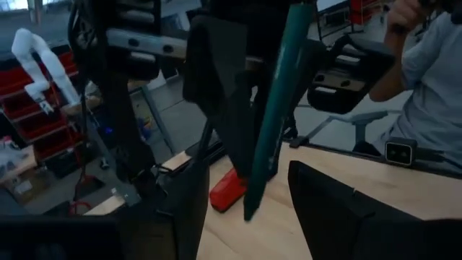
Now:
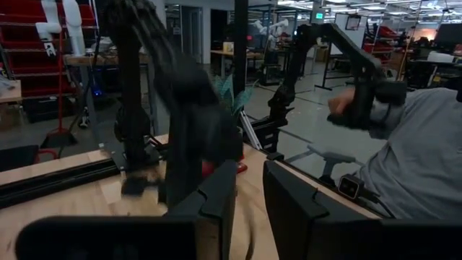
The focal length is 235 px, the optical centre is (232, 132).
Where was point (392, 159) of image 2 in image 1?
[433, 99]
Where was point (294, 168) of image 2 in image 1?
[322, 148]
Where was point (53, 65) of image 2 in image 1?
[57, 120]
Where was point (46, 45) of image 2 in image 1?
[41, 104]
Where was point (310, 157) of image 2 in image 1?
[332, 123]
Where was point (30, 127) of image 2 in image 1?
[60, 183]
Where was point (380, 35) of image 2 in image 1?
out of view
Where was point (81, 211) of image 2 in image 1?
out of view
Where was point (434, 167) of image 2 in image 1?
out of view
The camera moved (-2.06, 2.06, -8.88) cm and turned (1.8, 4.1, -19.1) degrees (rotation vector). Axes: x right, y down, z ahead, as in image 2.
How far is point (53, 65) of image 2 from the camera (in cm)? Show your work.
Same point in image 1: (57, 120)
Lens distortion: small
Corrected for the turn = (57, 120) rotated by (-1.8, -4.1, 19.1) degrees = (44, 64)
Disparity in x = 44 - 53 = -9 px, too small to triangulate
Estimated depth ≈ 316.2 cm
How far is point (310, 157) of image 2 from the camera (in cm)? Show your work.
Same point in image 1: (332, 123)
Lens distortion: small
Corrected for the turn = (332, 123) rotated by (-1.8, -4.1, 19.1) degrees = (309, 160)
Disparity in y = 160 - 157 = 3 px, too small to triangulate
Estimated depth ≈ 256.7 cm
